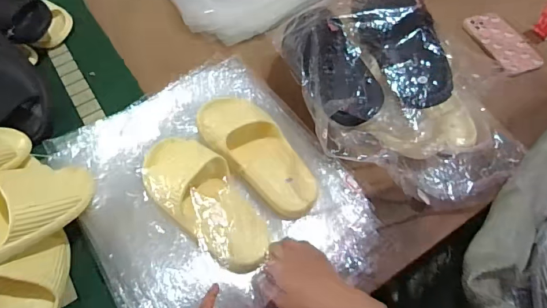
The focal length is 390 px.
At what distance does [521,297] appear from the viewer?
1.876ft

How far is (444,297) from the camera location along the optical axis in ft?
2.051

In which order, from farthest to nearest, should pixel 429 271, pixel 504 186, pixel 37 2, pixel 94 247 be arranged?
pixel 37 2
pixel 429 271
pixel 504 186
pixel 94 247

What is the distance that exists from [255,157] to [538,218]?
45.3 centimetres

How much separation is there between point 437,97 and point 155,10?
62.4cm

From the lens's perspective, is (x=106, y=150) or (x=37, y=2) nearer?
(x=106, y=150)

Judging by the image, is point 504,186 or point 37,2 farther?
point 37,2

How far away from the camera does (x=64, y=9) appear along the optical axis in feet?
2.575

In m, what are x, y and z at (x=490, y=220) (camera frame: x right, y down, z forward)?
(0.323, 0.099, 0.574)

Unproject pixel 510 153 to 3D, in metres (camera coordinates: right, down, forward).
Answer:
(0.346, -0.001, 0.562)

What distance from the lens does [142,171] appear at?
22.50 inches

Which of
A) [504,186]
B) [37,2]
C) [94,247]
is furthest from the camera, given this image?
[37,2]

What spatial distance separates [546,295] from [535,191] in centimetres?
15.1

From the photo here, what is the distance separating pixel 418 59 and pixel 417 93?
0.175 ft

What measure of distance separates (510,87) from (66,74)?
838 millimetres

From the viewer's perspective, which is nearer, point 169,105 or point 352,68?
point 352,68

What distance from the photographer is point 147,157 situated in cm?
58.3

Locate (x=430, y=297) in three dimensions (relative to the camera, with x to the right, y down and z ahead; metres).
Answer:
(0.264, 0.242, 0.648)

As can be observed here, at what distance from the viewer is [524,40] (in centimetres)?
72.4

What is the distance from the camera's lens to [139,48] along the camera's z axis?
81.9 centimetres

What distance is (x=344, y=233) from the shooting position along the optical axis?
55.4 cm

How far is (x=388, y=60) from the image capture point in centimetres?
57.2

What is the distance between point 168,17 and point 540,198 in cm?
78.0
